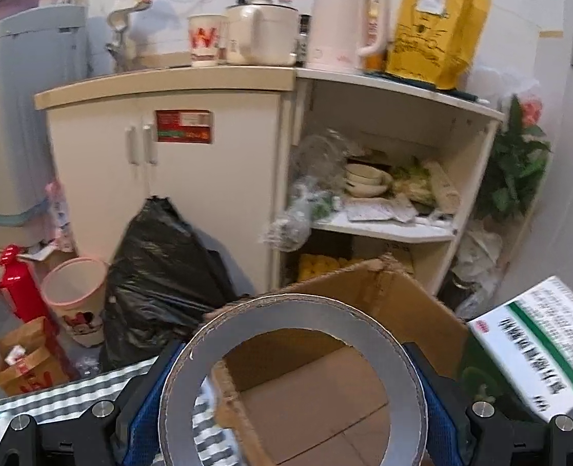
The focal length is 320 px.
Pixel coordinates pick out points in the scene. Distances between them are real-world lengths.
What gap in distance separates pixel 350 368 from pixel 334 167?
22.23 inches

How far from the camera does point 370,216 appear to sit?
800 millimetres

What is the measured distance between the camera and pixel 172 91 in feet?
2.051

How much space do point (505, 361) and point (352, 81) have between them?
1.963 feet

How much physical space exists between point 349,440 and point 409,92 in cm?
62.4

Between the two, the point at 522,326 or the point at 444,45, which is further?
the point at 444,45

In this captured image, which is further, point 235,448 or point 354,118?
point 354,118

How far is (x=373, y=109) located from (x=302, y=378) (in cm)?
87.8

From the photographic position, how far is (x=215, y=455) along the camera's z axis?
9.15 inches

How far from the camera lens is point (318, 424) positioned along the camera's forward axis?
1.029 feet

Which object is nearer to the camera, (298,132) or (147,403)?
(147,403)

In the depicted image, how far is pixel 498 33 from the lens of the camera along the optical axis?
670 mm

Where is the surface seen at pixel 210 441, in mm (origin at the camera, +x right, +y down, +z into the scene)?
(-74, 194, 245)

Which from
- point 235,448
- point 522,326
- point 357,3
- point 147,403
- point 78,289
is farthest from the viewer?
point 78,289

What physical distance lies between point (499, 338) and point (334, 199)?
27.40 inches

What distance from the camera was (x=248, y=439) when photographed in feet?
0.584

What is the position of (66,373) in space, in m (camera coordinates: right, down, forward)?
(-0.602, 0.362, 0.644)

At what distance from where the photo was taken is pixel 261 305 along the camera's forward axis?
3.86 inches

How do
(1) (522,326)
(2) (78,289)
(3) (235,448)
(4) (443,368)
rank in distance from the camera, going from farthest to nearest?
1. (2) (78,289)
2. (4) (443,368)
3. (3) (235,448)
4. (1) (522,326)

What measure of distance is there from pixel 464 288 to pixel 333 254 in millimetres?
496

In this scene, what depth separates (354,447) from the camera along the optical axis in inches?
11.44

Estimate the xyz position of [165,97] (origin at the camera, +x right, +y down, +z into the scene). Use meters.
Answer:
(-0.270, -0.310, 0.634)

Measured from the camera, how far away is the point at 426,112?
0.925 meters
